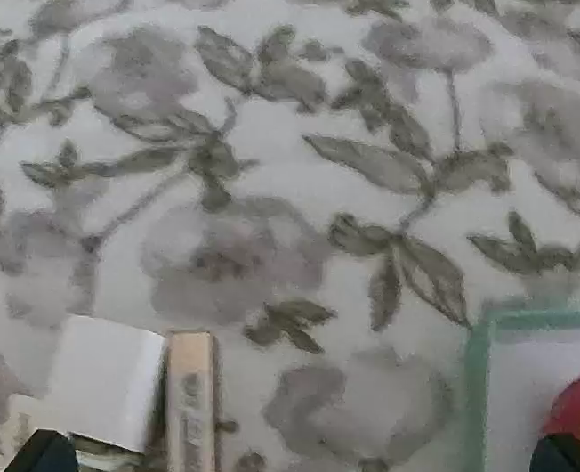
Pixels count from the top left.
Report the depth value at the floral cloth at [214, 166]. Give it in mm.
241

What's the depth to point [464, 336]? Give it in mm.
205

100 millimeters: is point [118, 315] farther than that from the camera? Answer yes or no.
yes

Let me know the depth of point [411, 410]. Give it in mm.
192

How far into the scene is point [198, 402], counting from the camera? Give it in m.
0.176

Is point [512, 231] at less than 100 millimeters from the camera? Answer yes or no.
no

